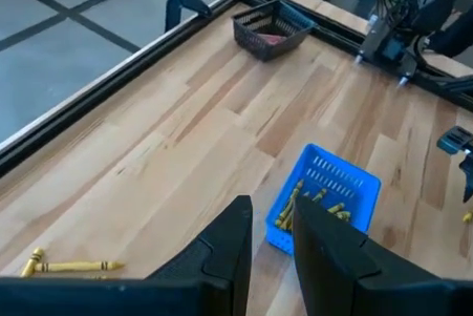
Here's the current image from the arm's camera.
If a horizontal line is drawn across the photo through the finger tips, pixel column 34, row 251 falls below it.
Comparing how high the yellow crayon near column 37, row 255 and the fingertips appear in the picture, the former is lower.
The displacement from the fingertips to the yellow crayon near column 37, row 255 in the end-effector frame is 0.238m to the left, 0.176m down and 0.213m forward.
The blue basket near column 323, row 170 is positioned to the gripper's right.
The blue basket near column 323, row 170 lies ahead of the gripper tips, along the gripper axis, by 0.360m.
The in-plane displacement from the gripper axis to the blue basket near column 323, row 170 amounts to 0.105m to the right and 0.136m down.
